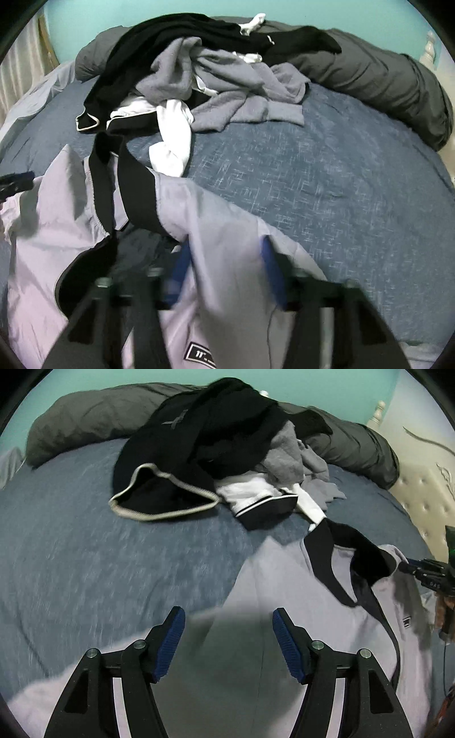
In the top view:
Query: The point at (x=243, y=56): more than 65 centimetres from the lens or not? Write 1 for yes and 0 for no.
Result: 0
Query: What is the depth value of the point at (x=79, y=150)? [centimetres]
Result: Close to 26.8 centimetres.
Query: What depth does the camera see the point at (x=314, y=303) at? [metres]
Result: I'd estimate 0.052 metres.
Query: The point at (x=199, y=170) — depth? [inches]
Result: Maybe 9.4 inches.
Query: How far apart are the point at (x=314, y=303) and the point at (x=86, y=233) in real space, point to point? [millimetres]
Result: Around 249 millimetres.
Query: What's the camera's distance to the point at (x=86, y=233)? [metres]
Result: Depth: 0.172 metres.
